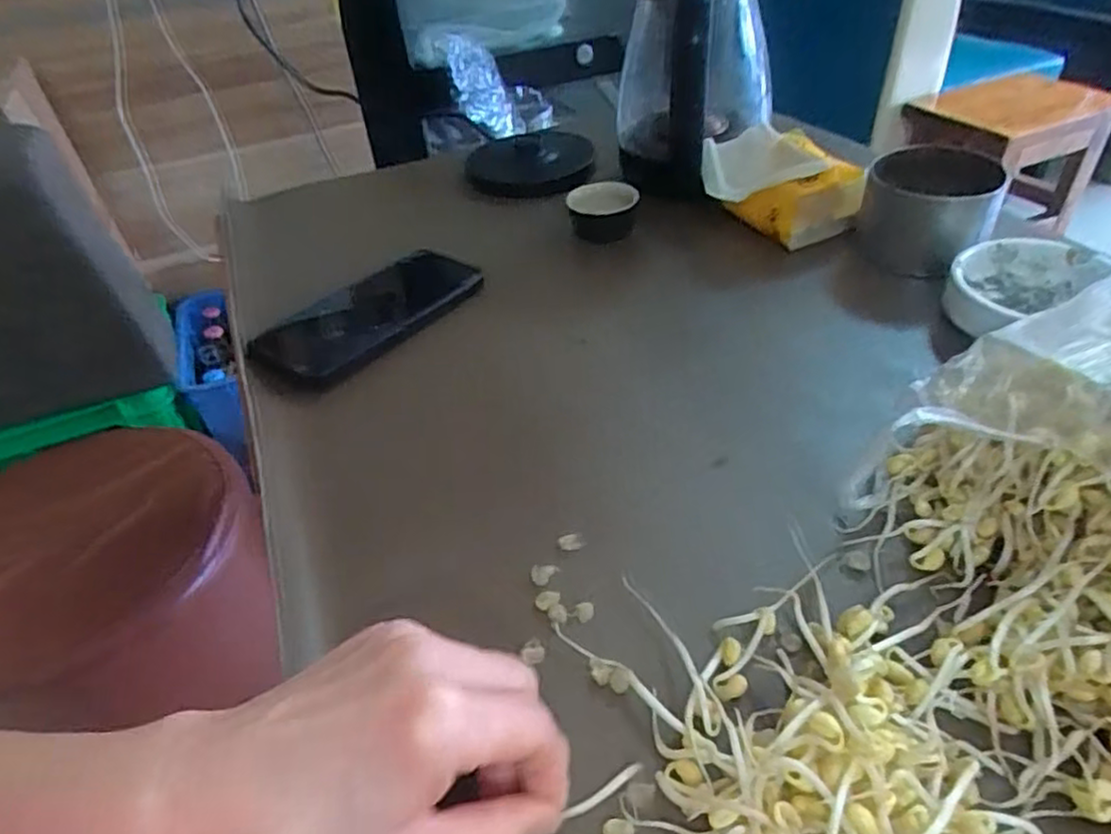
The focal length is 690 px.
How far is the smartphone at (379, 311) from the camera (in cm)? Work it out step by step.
Opposite edges: (271, 374), (471, 265)
Real size parallel to the image plane ≈ 16.4 cm
Size in the image = √((471 − 271)² + (374 − 265)²) = 228 px
Distance = focal length × real size ÷ size in the image = 690 × 16.4 ÷ 228 = 49.6 cm
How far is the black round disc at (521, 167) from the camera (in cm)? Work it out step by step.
Opposite edges: (465, 177), (594, 153)
Real size parallel to the image plane ≈ 12.9 cm
Size in the image = √((594 − 465)² + (177 − 153)²) = 131 px
Distance = focal length × real size ÷ size in the image = 690 × 12.9 ÷ 131 = 67.9 cm
